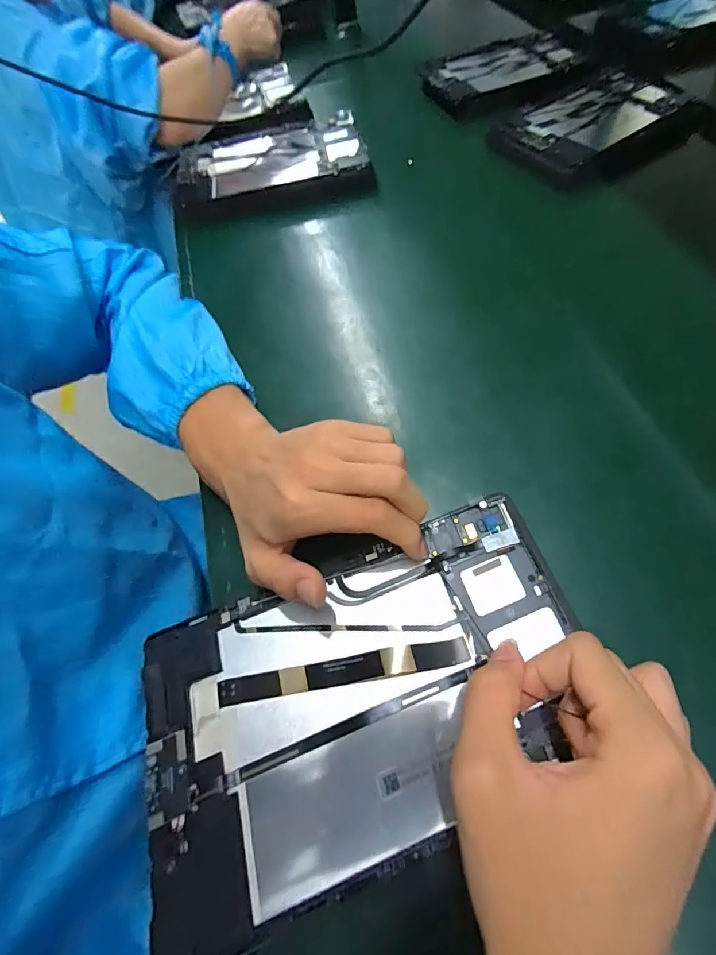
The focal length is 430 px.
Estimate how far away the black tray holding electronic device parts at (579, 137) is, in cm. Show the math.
Edges: (516, 164), (683, 92)
Physical span ≈ 23.9 cm
Apparent span = √((683 − 516)² + (164 − 92)²) = 182 px
Depth = focal length × physical span / apparent span = 430 × 23.9 / 182 = 56.5 cm
